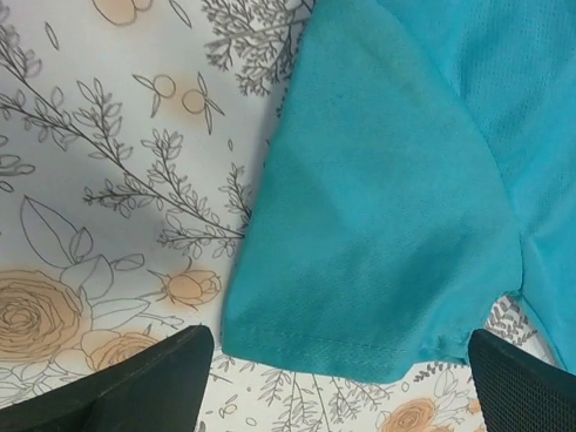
Q1. Would the teal cloth seen at column 473, row 149 remain out ahead of the end effector after it moves 0.1 m forward? Yes or no?
A1. No.

Q2. Looking at this frame, should the TCP go left to align with the teal cloth seen at column 473, row 149? Yes or no?
A2. No.

